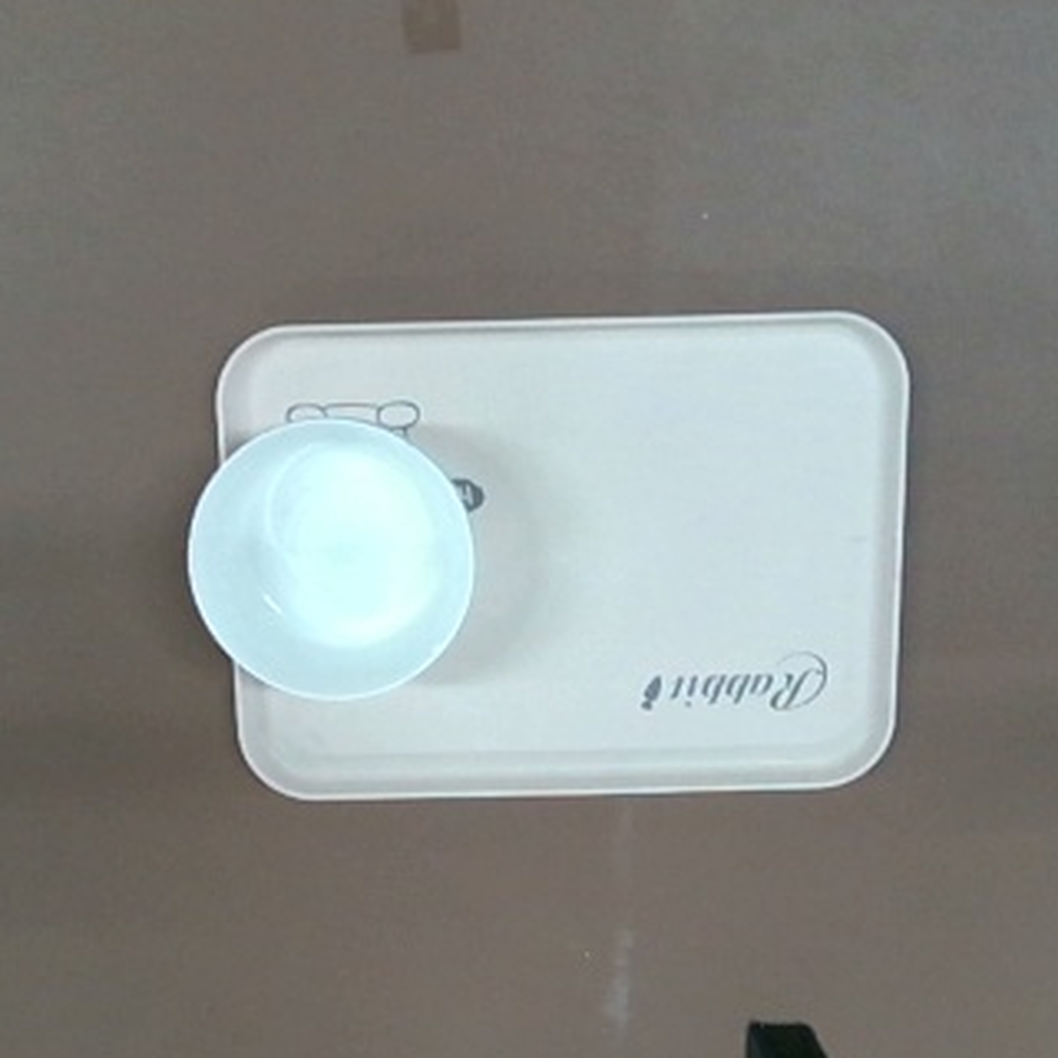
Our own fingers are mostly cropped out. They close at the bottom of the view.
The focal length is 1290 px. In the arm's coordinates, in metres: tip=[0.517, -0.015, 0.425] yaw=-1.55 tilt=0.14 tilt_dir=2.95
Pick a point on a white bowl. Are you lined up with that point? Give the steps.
White bowl: pixel (328, 550)
Where the gripper would land: (454, 516)
Offset right in the image ≈ -0.057 m
Offset up in the image ≈ -0.021 m
Image right, in the arm's axes = (cos(yaw), sin(yaw)) = (cos(-1.55), sin(-1.55)) = (0.021, -1.000)
Image up, in the arm's axes = (-sin(yaw), cos(yaw)) = (1.000, 0.021)
Move = offset right * image right + offset up * image up = -0.057 * (0.021, -1.000) + (-0.021) * (1.000, 0.021) = (-0.022, 0.057) m
Goal = tip + move = (0.517, -0.015) + (-0.022, 0.057) = (0.495, 0.042) m
Length of the move = sqrt((-0.022)^2 + 0.057^2) = 0.061 m
Lined up (within 0.02 m)? 0.061 >= 0.02, so no
